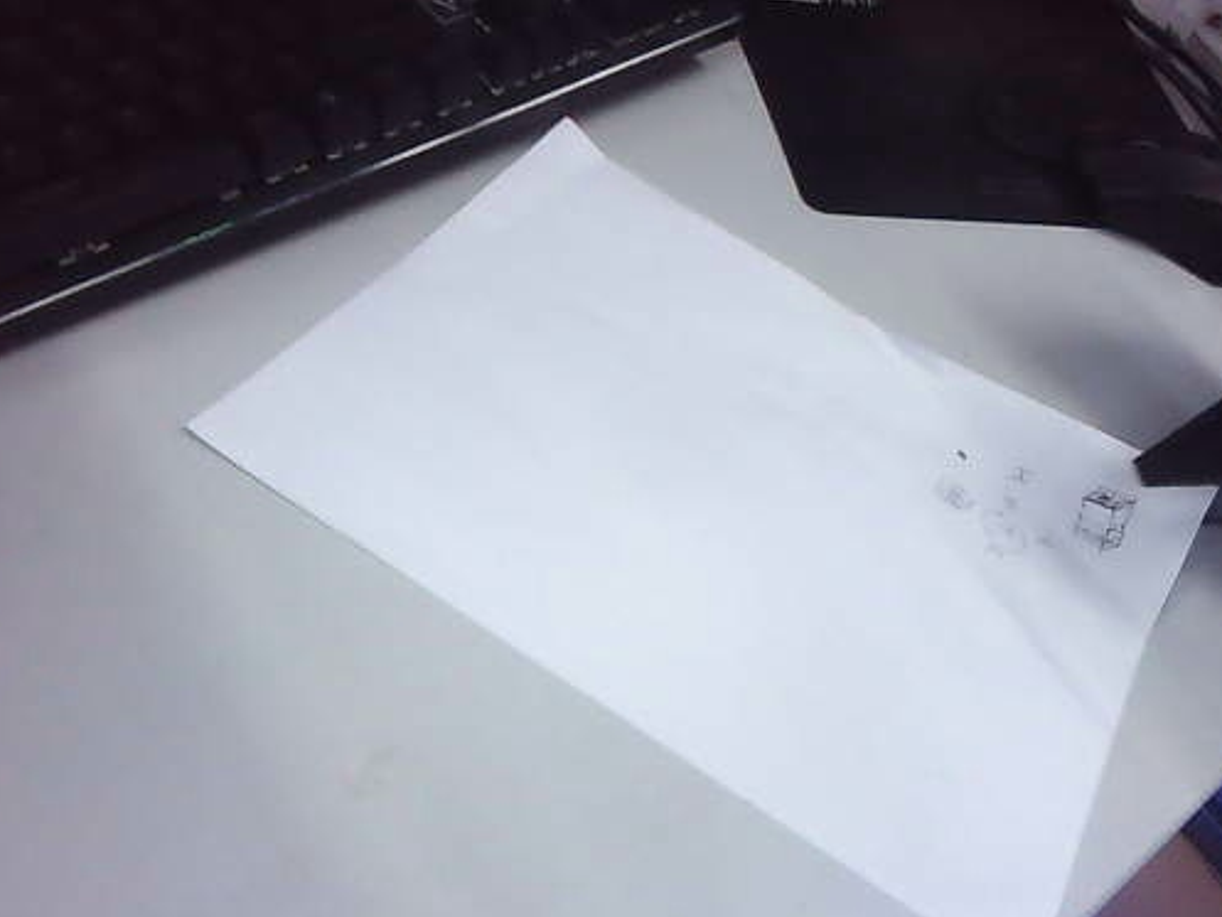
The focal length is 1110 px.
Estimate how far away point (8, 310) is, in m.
0.321
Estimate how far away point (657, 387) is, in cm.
40.0
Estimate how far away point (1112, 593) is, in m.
0.406
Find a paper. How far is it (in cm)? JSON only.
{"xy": [869, 583], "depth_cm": 37.7}
